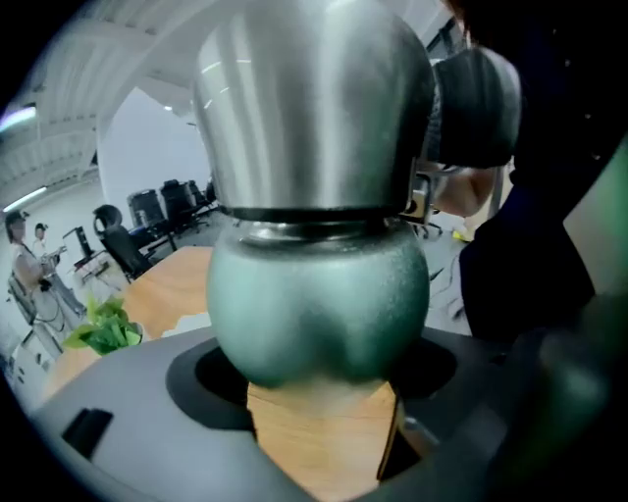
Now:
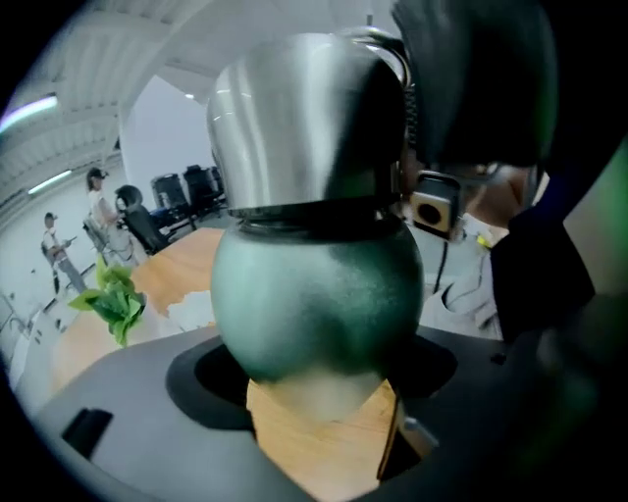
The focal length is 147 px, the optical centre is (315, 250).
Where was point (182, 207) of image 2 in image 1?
[160, 225]
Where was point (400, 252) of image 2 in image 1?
moved
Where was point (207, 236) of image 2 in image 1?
[190, 256]
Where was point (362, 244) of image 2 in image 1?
moved
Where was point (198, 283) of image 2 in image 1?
[188, 307]
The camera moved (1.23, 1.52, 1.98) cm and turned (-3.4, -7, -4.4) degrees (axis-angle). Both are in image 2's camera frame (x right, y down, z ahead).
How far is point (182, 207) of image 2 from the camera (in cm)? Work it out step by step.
In image 1: (160, 225)
Lens distortion: too large to triangulate
Depth by eye ≈ 128.9 cm
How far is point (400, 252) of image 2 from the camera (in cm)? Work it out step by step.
In image 1: it moved, so can't triangulate
Depth by eye ≈ 6.5 cm
